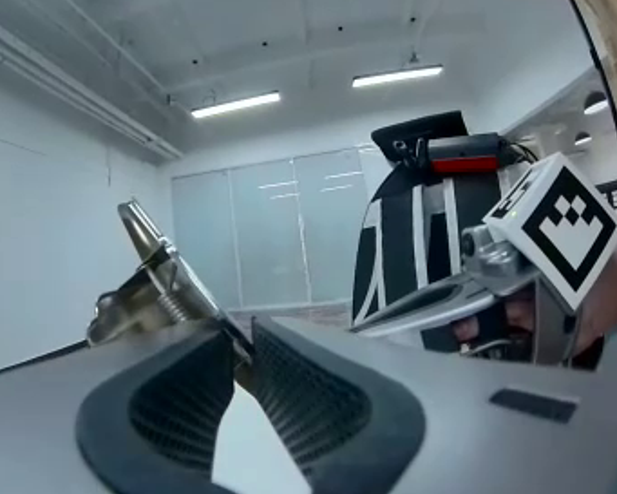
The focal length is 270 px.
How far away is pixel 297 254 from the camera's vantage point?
4397 mm

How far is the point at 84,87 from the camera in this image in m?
1.81

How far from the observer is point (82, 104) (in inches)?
77.88

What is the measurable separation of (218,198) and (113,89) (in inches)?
95.04

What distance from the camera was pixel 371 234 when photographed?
16.35 inches

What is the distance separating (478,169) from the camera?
30.2 centimetres

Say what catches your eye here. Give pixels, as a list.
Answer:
- clip (147, 283)

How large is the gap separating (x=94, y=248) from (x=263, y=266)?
2518 millimetres

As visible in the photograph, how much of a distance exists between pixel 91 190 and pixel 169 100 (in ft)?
5.04

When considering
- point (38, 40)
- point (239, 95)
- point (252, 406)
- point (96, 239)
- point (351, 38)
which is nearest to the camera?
point (252, 406)

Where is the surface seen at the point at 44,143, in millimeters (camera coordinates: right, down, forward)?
(-2664, -953, 1808)

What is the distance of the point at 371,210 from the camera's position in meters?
0.42

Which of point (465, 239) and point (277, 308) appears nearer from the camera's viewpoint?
point (465, 239)

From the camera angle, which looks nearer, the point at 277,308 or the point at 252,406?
the point at 252,406

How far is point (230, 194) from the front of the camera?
14.369 ft

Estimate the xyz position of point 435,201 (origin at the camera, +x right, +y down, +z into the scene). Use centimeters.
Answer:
(16.5, -5.3, 35.1)

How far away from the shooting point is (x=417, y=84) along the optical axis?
14.295 feet

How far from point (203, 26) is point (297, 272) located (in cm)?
383.2
